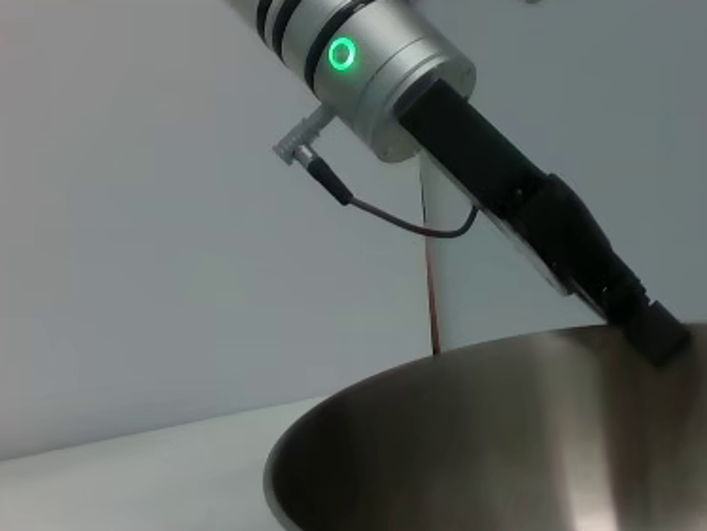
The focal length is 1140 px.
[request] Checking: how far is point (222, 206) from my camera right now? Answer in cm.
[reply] 92.7cm or so.
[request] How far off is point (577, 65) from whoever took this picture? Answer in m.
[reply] That's 0.841m.
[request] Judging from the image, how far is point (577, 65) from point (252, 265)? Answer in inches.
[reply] Approximately 12.1in.
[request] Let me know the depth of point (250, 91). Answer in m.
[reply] Looks like 0.932m.
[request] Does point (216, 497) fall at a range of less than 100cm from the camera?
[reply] Yes
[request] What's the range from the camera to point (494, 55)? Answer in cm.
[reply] Approximately 92.2cm.
